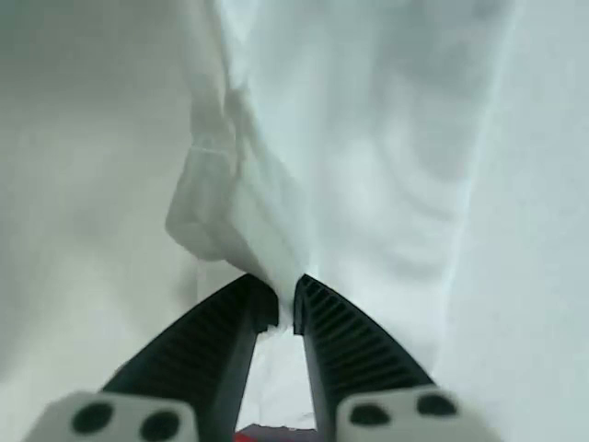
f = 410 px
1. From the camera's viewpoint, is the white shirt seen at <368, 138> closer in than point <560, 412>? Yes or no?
Yes.
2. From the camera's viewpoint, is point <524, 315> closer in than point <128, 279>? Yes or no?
No.
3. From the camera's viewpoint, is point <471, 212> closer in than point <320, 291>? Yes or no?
No.
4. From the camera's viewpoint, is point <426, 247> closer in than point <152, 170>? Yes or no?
No.
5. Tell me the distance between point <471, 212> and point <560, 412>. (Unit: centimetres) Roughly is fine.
Around 15 centimeters.
